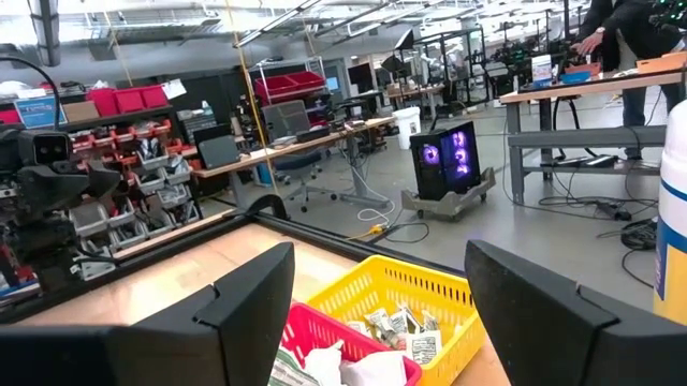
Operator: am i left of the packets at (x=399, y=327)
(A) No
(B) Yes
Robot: B
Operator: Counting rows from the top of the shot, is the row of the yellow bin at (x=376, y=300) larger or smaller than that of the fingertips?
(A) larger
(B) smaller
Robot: A
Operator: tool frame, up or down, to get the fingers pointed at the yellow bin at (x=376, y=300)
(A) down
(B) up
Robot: A
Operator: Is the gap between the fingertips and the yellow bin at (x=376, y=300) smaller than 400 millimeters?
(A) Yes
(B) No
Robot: A
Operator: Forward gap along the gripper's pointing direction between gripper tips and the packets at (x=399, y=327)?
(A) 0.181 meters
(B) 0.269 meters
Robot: A
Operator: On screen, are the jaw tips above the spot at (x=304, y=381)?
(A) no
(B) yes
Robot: B
